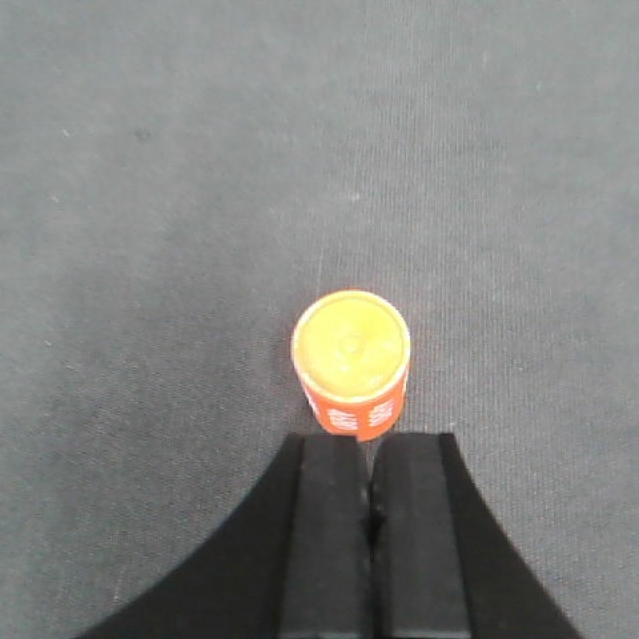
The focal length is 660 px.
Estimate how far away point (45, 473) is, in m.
0.314
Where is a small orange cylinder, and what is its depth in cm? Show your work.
Location: (352, 336)
Endpoints: (294, 365), (408, 365)
Apparent size = 408 − 294 = 114 px
Actual size ≈ 4.4 cm
Distance from the camera = focal length × actual size / apparent size = 660 × 4.4 / 114 = 25.5 cm
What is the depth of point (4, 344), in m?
0.344
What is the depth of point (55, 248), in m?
0.366
